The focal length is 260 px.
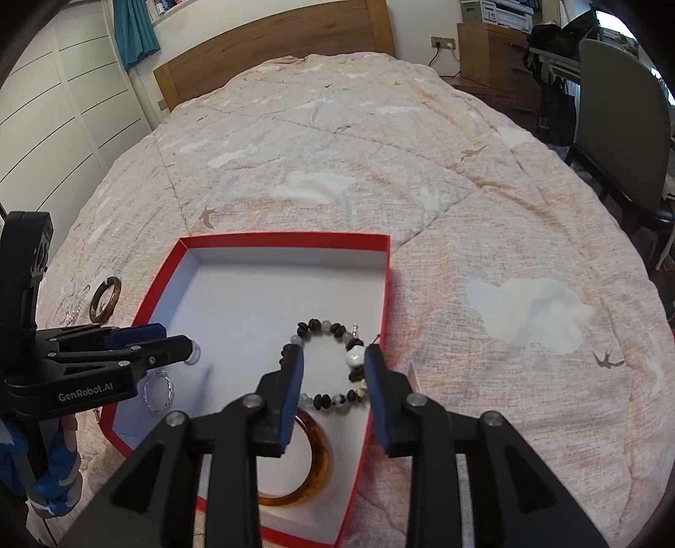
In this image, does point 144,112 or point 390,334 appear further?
point 144,112

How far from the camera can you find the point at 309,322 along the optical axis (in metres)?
0.190

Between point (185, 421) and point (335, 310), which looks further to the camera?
point (335, 310)

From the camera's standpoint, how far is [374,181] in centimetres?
27.1

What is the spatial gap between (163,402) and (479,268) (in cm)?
28.1

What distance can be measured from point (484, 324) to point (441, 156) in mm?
242

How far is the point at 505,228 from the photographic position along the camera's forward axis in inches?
7.79

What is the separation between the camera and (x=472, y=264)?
7.21 inches

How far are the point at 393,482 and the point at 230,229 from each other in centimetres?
28.2

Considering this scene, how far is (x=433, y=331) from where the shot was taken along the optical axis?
0.159 meters

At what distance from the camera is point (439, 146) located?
0.306m

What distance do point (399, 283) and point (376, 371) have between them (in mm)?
106

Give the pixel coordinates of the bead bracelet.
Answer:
[333,367]

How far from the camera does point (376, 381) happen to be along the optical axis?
92 mm

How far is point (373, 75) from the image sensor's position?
2.270 feet

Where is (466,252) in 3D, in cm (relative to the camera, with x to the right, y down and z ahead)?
(10.8, -2.6, 19.2)

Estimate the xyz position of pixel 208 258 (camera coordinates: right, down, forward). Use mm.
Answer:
(-127, -27, 241)

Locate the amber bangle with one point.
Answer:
[317,464]

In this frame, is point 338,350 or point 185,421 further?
point 338,350
